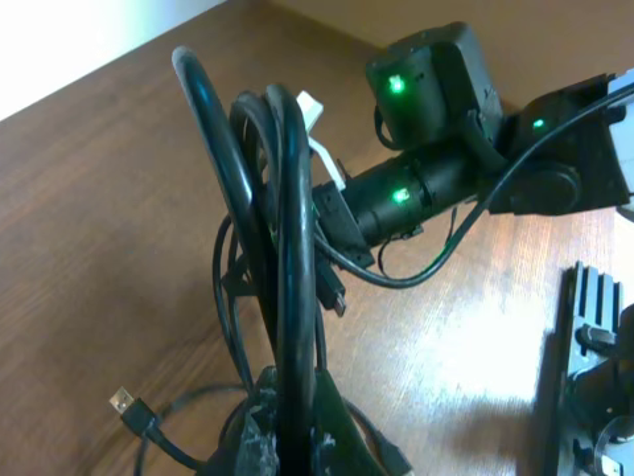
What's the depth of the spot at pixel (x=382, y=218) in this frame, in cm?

About 31.0 cm

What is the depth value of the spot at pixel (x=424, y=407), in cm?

About 42.7 cm

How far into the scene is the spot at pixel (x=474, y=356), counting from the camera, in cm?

About 47.5 cm

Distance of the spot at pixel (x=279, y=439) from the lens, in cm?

About 6.6 cm

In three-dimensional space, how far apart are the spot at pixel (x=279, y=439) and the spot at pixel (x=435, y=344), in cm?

About 43.8 cm

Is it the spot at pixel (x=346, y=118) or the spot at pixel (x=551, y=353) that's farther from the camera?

The spot at pixel (x=346, y=118)

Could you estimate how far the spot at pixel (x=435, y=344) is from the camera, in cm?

About 47.4 cm

